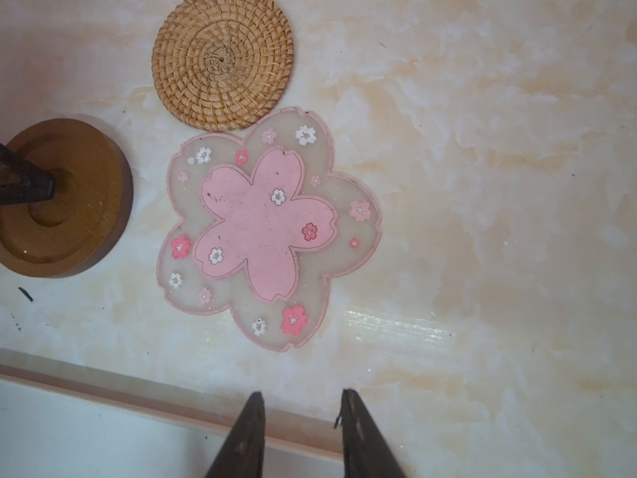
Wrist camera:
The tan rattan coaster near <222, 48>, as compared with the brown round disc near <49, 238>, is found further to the right in the image.
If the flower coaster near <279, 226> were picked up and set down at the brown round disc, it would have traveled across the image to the left.
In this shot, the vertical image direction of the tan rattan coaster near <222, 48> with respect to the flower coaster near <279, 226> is up.
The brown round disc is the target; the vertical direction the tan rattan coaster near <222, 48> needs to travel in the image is down.
